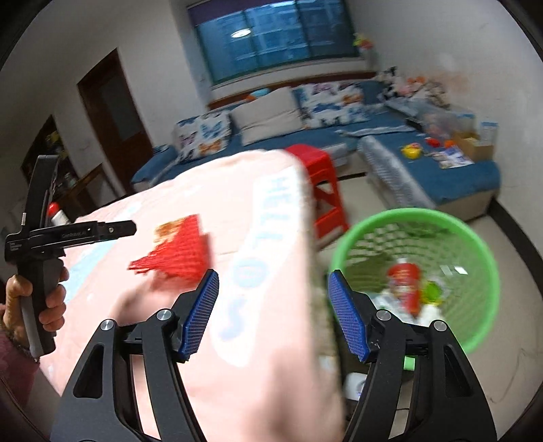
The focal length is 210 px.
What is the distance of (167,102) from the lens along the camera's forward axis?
1820 millimetres

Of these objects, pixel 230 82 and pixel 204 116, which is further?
pixel 230 82

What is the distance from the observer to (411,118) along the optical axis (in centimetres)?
123.2

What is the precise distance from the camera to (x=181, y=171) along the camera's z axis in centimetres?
166.9

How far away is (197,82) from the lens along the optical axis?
1.793m

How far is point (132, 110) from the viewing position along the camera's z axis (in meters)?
1.919

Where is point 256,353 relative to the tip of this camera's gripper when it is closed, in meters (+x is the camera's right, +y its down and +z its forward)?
(-0.018, 0.097, 0.050)

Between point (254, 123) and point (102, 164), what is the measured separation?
7.494 feet

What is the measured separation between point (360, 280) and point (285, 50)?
9.457 ft

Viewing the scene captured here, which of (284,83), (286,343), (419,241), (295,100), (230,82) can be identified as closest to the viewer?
(286,343)

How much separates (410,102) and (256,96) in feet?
4.671

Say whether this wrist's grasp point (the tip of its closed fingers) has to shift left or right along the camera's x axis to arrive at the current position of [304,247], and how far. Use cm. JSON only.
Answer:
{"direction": "right", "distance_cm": 4.2}

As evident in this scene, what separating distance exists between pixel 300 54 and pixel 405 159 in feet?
7.193

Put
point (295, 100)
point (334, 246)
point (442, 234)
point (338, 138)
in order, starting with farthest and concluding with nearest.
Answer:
1. point (295, 100)
2. point (338, 138)
3. point (334, 246)
4. point (442, 234)

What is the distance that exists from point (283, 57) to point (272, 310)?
2936mm

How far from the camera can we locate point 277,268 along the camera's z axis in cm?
26.0

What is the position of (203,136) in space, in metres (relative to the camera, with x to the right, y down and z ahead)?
(-0.661, -0.782, 1.782)

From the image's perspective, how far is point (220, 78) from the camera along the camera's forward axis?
229.9cm

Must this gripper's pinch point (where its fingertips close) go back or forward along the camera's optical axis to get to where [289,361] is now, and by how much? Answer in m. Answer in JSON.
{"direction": "forward", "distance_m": 0.035}

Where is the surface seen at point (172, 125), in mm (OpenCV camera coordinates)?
(-1128, -1052, 1987)

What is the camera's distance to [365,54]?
1871 millimetres

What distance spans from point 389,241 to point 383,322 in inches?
12.50

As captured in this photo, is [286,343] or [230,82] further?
[230,82]

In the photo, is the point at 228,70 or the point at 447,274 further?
the point at 228,70

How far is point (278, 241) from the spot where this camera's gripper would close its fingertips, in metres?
0.167

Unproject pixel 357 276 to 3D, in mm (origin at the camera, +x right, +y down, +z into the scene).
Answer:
(146, 100, 336)

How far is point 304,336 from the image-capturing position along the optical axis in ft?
0.602
